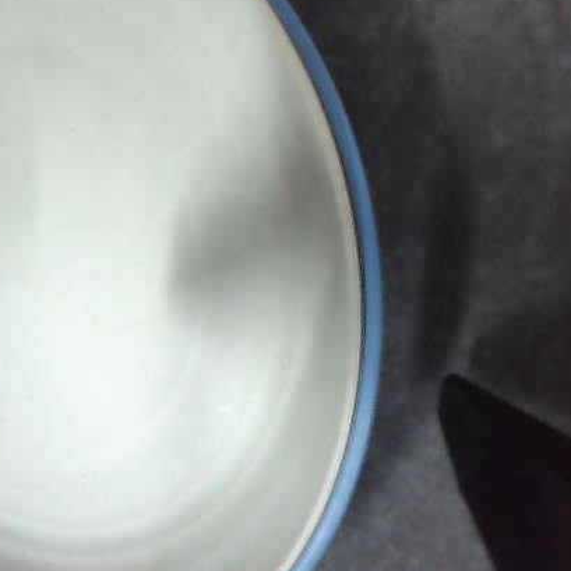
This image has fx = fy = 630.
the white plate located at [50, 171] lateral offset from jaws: 4.6 cm left
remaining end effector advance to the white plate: 6.6 cm
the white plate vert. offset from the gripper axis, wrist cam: 2.8 cm up
